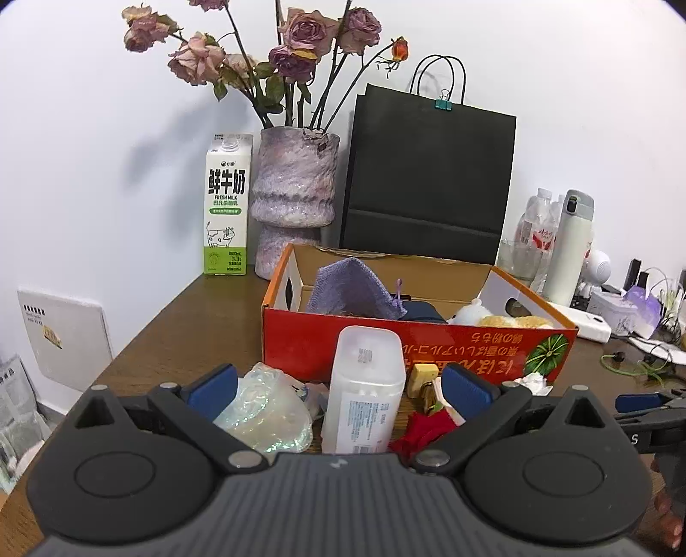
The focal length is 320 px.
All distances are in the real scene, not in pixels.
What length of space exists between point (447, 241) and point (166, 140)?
0.565 metres

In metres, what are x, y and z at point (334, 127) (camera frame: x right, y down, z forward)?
(-0.011, -0.288, 0.528)

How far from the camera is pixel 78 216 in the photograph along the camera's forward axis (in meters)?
0.567

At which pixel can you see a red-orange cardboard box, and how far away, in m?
[412, 347], 0.269 m

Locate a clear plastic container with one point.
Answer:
(365, 399)

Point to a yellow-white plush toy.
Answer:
(502, 319)

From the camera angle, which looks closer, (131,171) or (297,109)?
(297,109)

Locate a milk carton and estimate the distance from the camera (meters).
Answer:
(226,206), 0.475 meters

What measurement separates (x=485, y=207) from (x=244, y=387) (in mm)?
445

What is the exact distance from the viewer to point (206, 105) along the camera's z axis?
1.665ft

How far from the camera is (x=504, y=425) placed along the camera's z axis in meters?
0.071

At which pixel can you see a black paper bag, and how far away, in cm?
(429, 180), 46.1 cm

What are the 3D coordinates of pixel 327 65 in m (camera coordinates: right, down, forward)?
(-0.024, -0.400, 0.479)

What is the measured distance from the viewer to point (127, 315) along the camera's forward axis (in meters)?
0.659

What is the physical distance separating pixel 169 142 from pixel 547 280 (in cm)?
77.5

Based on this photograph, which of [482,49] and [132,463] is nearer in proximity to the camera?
[132,463]

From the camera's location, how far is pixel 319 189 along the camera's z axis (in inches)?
17.99

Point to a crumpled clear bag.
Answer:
(266, 407)

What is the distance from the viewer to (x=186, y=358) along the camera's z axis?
0.954 feet

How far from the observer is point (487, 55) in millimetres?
467

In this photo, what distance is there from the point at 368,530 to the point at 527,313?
16.43 inches

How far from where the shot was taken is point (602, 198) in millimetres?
563
